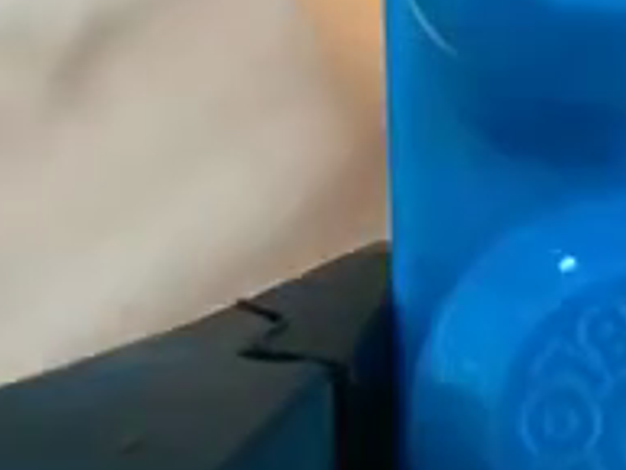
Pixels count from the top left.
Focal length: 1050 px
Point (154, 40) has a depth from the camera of 34.3 cm.
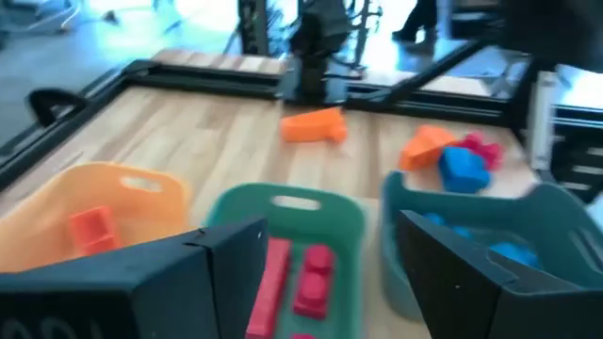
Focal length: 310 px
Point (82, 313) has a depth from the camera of 3.5 cm.
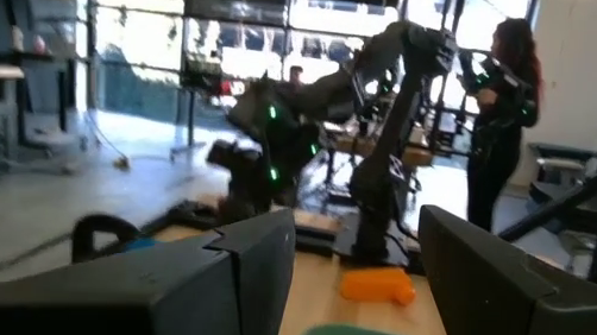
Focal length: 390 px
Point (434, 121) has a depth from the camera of 213.2 cm.
